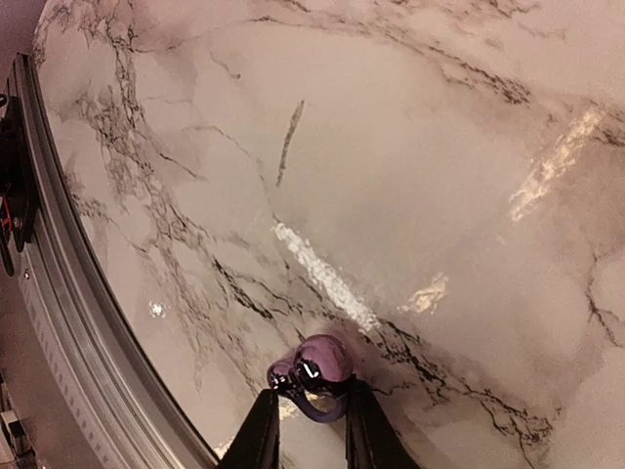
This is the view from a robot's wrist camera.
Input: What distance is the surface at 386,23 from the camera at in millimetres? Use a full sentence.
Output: The scene depth at the surface at 386,23 is 87 mm.
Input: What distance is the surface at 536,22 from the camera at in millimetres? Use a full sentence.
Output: The scene depth at the surface at 536,22 is 66 mm.
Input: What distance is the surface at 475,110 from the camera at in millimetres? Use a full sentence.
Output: The scene depth at the surface at 475,110 is 77 mm.
